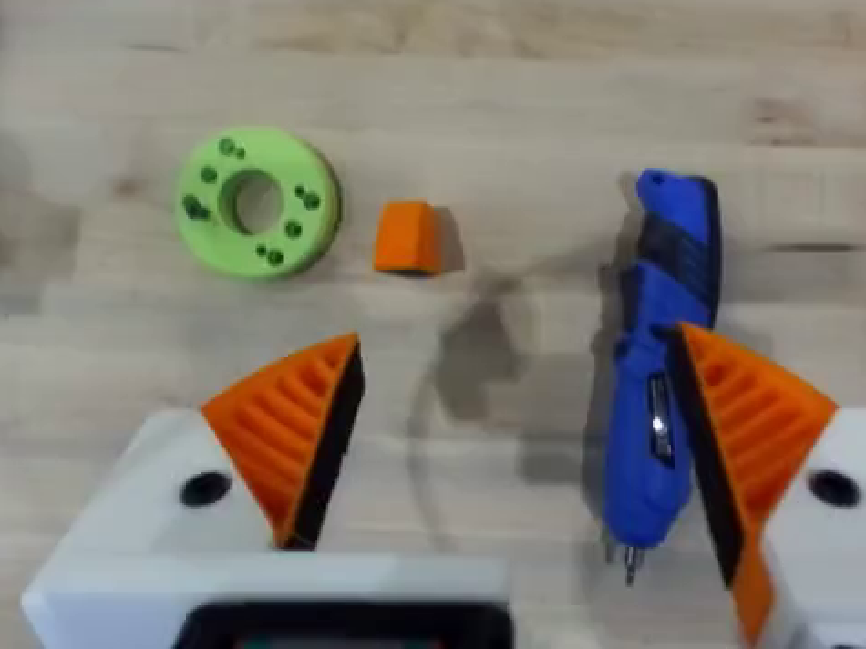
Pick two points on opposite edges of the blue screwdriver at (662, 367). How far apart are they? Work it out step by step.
Physical span: about 19.5 cm
Endpoints: (647, 547), (679, 175)
Span in the image = sqrt((679 - 647)^2 + (547 - 175)^2) = 373 px
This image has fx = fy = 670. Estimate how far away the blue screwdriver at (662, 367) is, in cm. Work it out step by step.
Depth = focal length * physical span / span in the image = 670 * 19.5 / 373 = 35.0 cm
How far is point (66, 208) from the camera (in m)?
0.40
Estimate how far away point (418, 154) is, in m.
0.39
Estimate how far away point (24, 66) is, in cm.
40.0
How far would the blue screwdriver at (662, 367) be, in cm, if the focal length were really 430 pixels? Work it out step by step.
Depth = focal length * physical span / span in the image = 430 * 19.5 / 373 = 22.5 cm
